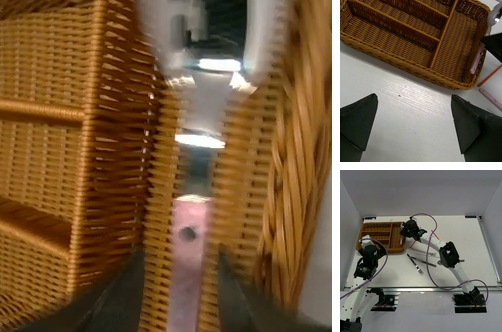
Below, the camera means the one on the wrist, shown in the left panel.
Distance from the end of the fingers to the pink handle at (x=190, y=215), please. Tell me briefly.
Distance from the claw tips to the pink handle at (x=190, y=215) is estimated at 23 millimeters.
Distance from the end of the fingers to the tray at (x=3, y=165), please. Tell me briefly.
The gap between the jaw tips and the tray at (x=3, y=165) is about 306 millimeters.
